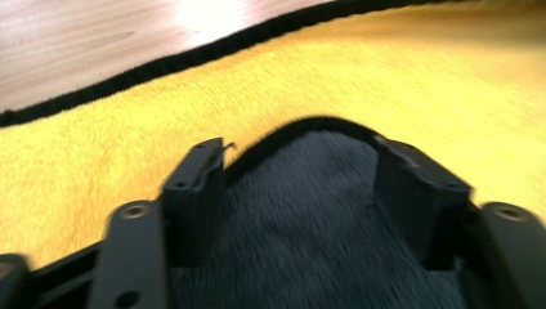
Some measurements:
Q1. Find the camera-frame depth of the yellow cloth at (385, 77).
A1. 6.0 inches.

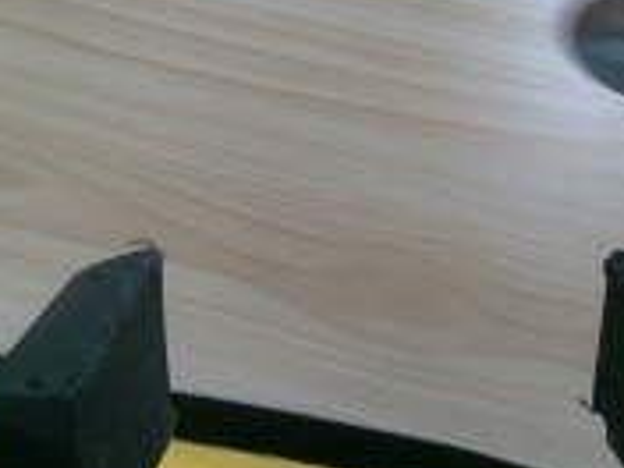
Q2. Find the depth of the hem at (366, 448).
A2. 6.3 inches.

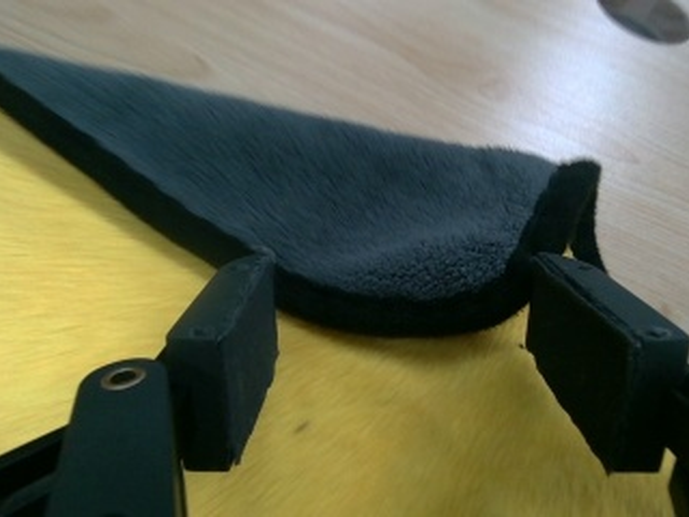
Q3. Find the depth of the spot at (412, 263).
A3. 4.8 inches.

